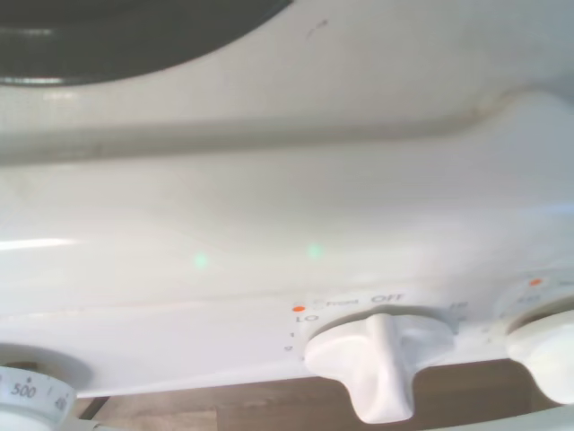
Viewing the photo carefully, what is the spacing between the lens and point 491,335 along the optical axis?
0.643 ft

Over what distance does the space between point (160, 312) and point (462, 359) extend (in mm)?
131

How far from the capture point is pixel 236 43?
0.460 ft

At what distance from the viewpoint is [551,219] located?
134 mm

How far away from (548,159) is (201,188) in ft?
0.276

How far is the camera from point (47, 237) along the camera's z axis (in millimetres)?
125

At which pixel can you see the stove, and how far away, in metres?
(270, 206), 0.128 metres

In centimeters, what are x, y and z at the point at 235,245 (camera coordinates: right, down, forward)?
(-1.4, 0.7, 13.1)

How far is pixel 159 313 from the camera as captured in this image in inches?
5.95

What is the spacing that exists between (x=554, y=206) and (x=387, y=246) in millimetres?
42

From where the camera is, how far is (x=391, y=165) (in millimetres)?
129

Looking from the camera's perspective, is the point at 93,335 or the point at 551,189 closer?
the point at 551,189

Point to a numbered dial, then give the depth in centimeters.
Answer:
(30, 396), 15.9 centimeters

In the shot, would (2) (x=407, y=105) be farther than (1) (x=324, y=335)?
No

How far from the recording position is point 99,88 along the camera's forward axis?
5.39 inches

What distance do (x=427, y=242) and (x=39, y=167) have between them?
9.4cm

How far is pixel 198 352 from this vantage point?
180mm

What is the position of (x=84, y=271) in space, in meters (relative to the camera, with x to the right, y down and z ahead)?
(-0.051, 0.013, 0.131)

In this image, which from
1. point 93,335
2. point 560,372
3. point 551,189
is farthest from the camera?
point 560,372
